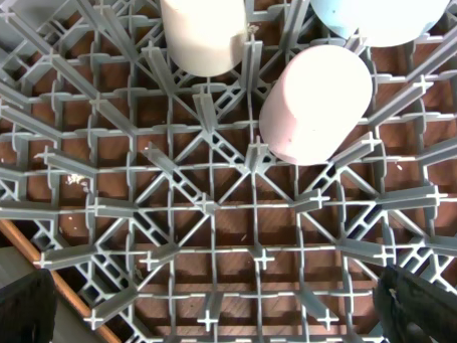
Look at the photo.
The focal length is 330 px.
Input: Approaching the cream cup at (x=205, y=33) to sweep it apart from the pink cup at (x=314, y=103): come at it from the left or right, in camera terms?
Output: right
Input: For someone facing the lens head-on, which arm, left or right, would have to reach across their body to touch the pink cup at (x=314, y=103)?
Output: right
